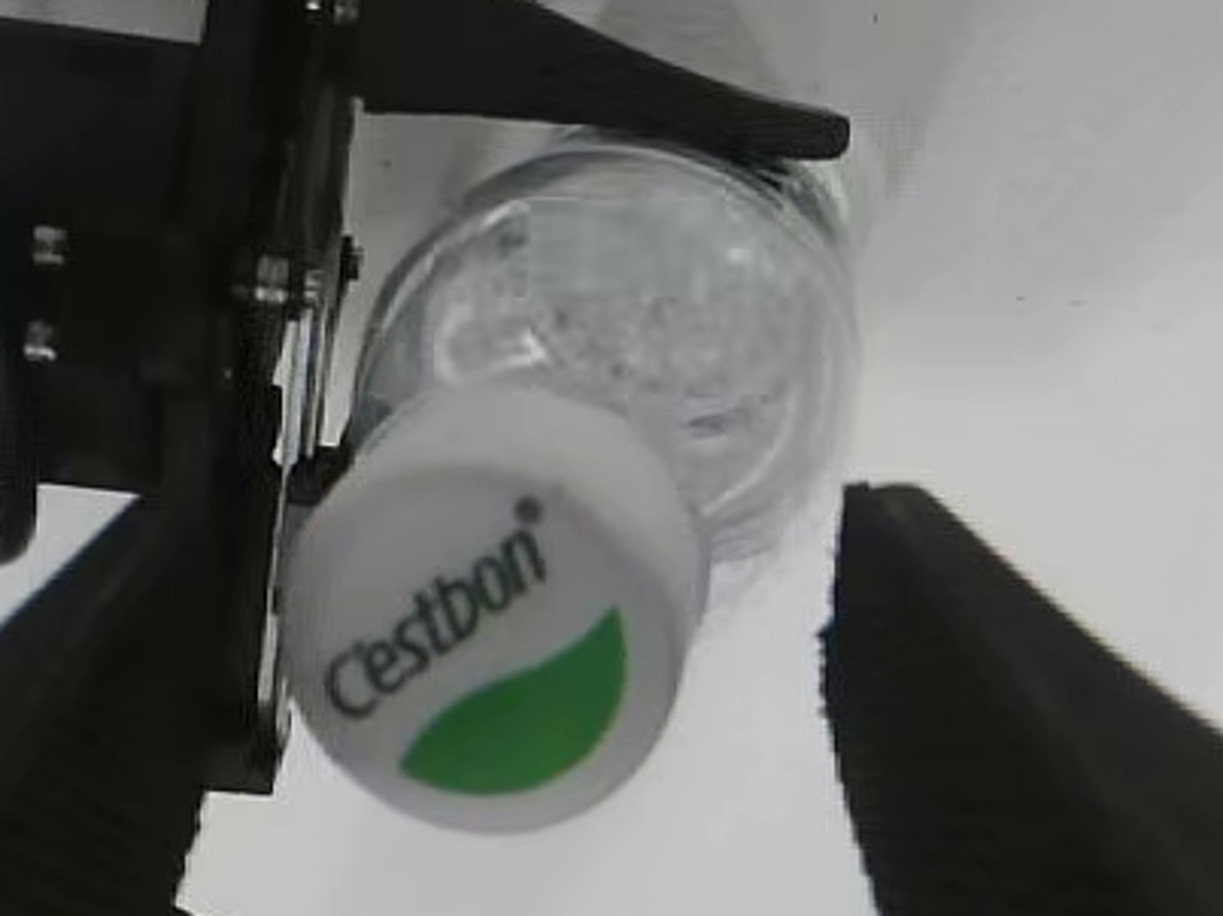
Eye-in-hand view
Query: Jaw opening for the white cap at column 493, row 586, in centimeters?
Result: 3
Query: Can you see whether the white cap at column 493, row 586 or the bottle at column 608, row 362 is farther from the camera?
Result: bottle
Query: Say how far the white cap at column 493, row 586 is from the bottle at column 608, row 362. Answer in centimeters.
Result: 6
